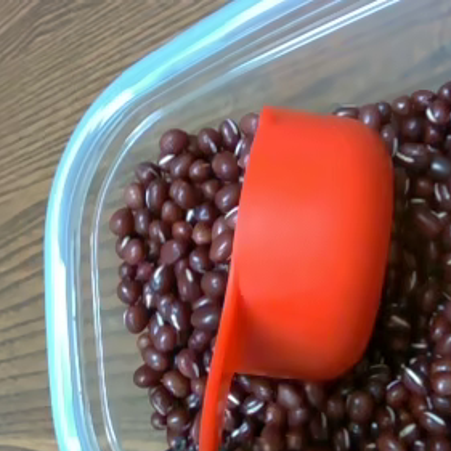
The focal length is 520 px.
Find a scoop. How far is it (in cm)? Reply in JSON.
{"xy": [315, 201], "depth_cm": 9.8}
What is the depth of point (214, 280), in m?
0.127
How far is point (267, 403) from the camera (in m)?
0.128
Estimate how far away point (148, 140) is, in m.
0.129
